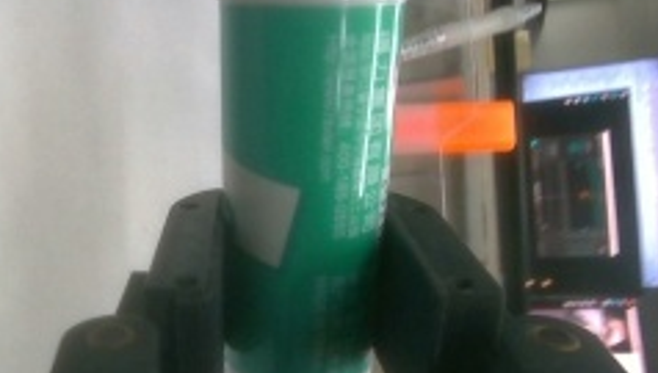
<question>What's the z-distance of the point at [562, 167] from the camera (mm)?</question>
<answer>1758</answer>
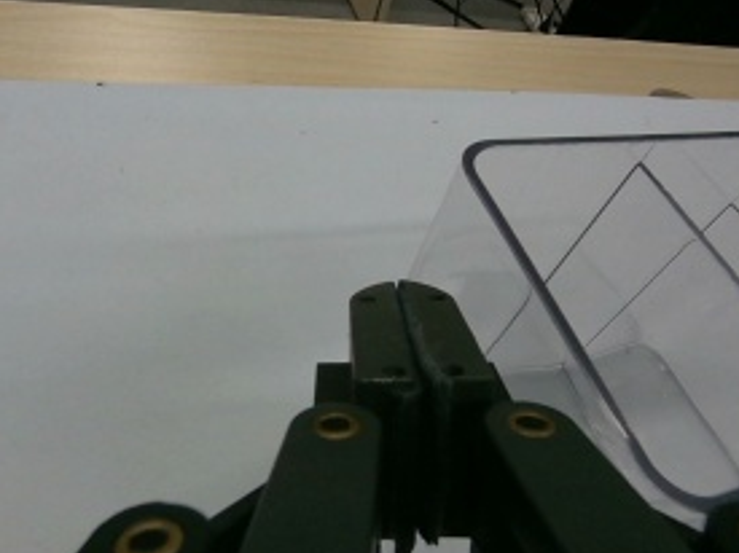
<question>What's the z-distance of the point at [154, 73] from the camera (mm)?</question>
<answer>281</answer>
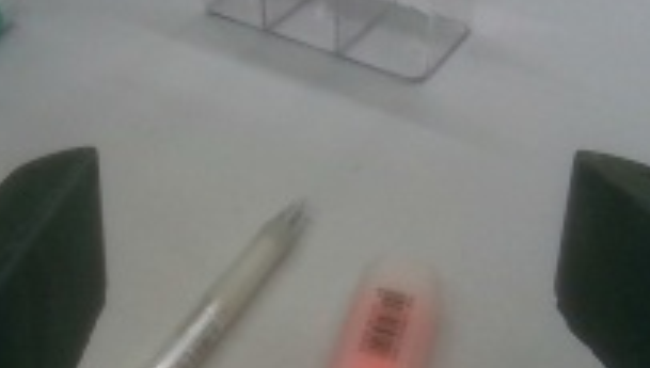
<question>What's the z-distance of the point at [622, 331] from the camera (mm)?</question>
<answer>90</answer>
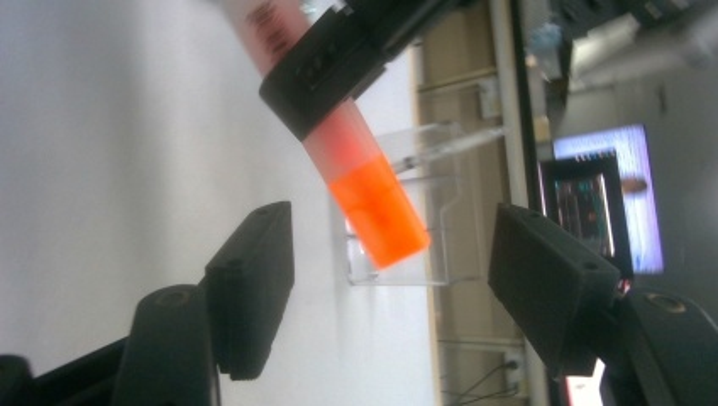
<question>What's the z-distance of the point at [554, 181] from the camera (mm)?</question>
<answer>1640</answer>
